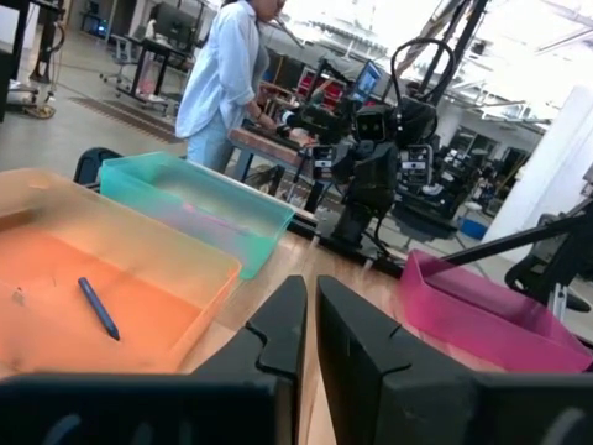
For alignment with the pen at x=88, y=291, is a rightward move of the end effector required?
No
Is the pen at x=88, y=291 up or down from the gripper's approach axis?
down
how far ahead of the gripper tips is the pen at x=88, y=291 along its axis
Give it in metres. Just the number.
0.233
